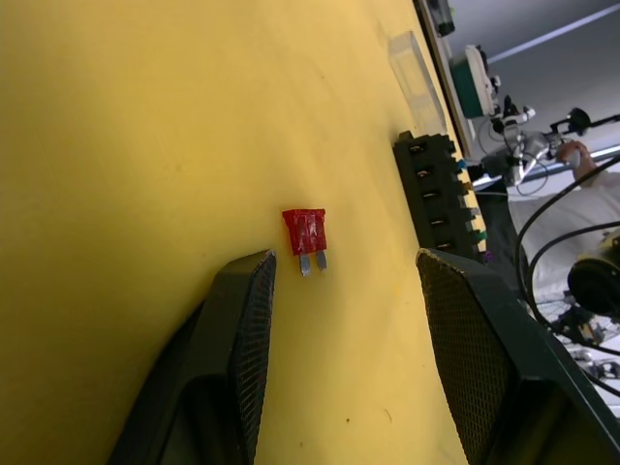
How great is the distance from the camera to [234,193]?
9.7 cm

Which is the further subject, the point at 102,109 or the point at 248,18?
the point at 248,18

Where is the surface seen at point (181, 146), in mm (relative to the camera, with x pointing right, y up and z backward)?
(-29, 18, -85)

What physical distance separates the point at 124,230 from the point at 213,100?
0.046m

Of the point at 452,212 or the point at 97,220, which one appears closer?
the point at 97,220

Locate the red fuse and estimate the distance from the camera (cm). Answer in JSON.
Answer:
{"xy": [303, 230], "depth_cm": 11.5}

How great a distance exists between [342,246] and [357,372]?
44 mm

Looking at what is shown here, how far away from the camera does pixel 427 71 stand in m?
0.320

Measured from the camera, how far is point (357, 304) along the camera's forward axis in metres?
0.138

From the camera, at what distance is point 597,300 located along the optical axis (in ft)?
1.256

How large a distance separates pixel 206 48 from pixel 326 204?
2.53 inches

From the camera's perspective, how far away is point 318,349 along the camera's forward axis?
0.108 m

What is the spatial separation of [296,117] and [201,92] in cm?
4.7

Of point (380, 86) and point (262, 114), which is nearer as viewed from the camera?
point (262, 114)

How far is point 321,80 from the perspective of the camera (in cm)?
16.6

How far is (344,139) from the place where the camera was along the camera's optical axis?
172 mm

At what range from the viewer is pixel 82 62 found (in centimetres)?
7.0

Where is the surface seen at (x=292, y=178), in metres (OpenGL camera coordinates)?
(-0.005, 0.016, -0.123)

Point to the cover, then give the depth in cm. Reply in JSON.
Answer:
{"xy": [415, 68], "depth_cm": 31.4}
